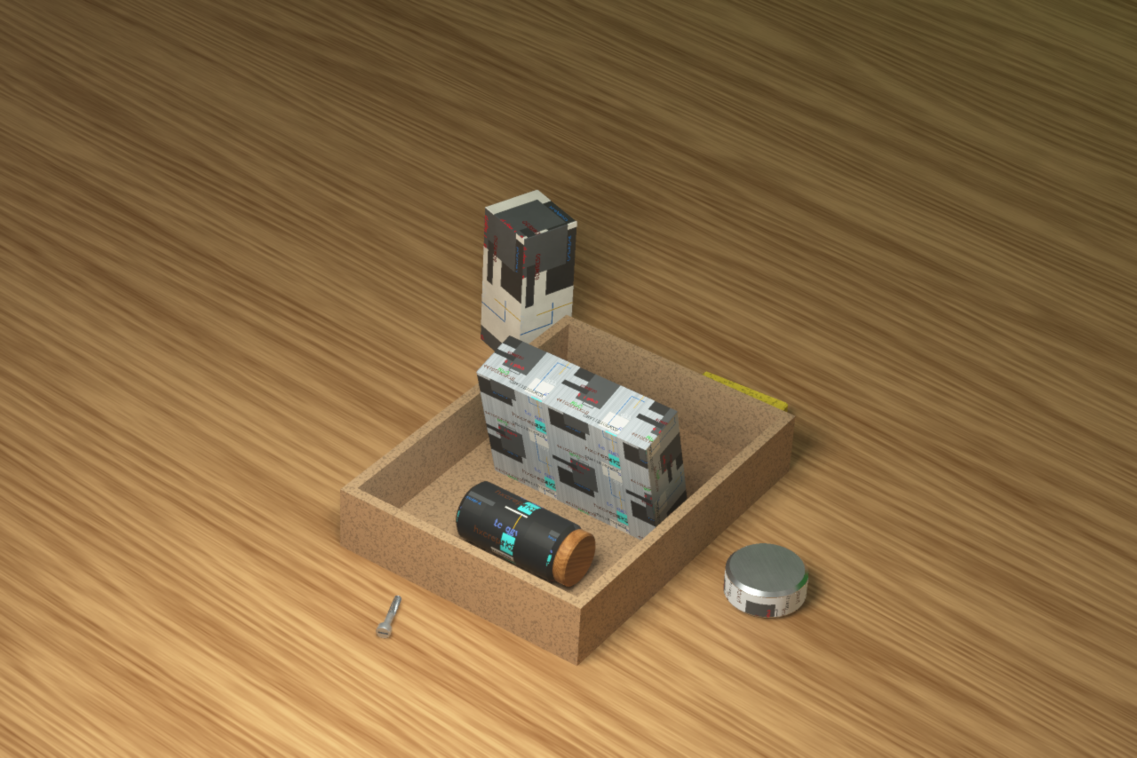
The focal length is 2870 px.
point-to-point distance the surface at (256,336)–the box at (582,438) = 0.51 m.
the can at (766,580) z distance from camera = 2.90 m.
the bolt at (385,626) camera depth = 2.85 m.
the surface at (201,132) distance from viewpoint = 3.62 m.
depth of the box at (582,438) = 2.93 m.
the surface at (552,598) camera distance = 2.81 m.
